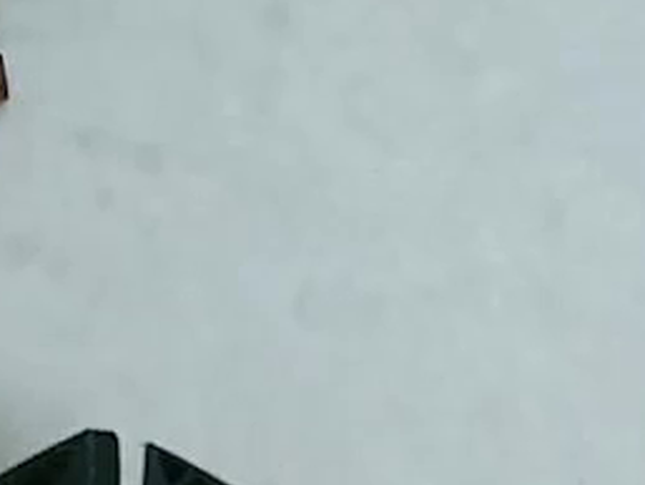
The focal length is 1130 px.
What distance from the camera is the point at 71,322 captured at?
17.6 cm

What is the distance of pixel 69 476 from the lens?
12.5 centimetres

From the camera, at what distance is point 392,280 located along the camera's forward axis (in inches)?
7.18

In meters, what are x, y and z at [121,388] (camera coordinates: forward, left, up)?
(0.172, 0.031, -0.022)

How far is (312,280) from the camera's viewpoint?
18.2 cm

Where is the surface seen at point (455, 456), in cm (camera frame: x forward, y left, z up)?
(17.1, -2.0, -3.2)

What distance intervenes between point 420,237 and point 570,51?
0.146 ft

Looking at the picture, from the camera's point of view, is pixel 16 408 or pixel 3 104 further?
pixel 3 104

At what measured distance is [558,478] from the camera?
17.0 cm

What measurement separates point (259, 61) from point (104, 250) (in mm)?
44

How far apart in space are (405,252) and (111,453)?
0.067 metres

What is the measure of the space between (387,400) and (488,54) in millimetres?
65

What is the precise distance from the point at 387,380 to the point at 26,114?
0.251ft

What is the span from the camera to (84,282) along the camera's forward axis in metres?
0.179

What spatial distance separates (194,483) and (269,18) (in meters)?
0.101

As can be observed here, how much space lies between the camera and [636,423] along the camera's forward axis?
0.175 metres

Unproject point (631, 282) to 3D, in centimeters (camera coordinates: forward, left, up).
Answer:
(18.5, -4.8, -0.7)

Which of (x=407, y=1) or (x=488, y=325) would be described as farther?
(x=407, y=1)

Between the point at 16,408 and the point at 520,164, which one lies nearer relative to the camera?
the point at 16,408

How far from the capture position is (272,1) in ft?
0.670

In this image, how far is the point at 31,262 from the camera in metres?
0.180
